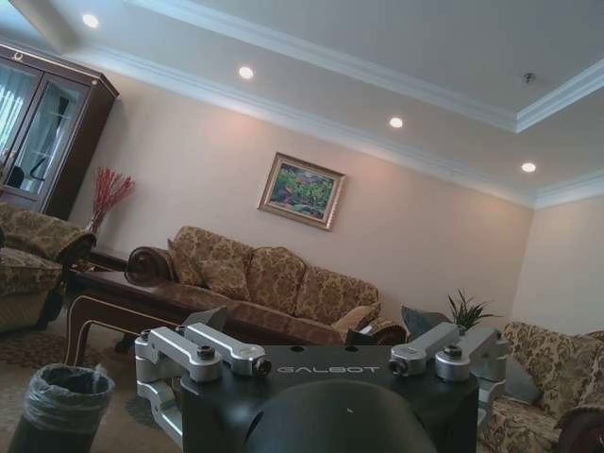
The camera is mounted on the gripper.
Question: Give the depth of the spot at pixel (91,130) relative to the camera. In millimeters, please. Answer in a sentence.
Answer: From the lens, the spot at pixel (91,130) is about 3659 millimeters away.

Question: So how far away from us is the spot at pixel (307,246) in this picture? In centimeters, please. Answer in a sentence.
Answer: From where the picture was taken, the spot at pixel (307,246) is about 391.6 centimeters away.

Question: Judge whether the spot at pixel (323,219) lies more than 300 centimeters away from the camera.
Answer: yes

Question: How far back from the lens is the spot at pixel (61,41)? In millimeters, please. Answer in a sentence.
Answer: Measured from the camera, the spot at pixel (61,41) is 3860 millimeters away.

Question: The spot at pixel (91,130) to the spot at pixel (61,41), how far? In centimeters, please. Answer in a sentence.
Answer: The Euclidean distance from the spot at pixel (91,130) to the spot at pixel (61,41) measures 110.8 centimeters.

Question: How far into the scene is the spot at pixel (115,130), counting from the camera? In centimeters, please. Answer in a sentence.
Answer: The z-distance from the camera to the spot at pixel (115,130) is 388.0 centimeters.

